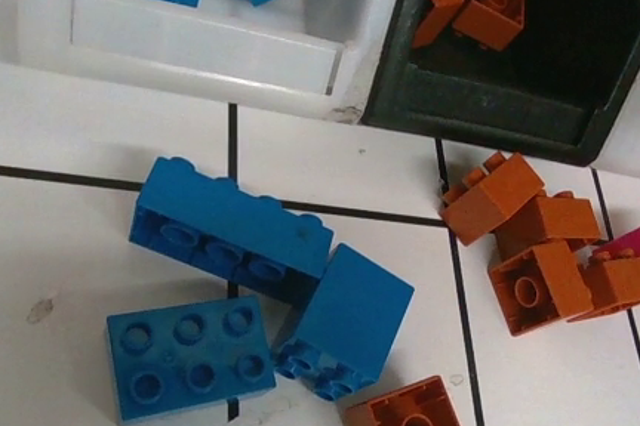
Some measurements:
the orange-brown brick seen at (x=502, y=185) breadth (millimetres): 25
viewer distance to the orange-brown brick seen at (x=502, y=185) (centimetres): 24.4
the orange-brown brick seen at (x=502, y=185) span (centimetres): 4.2
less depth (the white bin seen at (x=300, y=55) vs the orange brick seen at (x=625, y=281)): white bin
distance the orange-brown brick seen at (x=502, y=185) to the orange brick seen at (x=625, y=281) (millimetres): 69
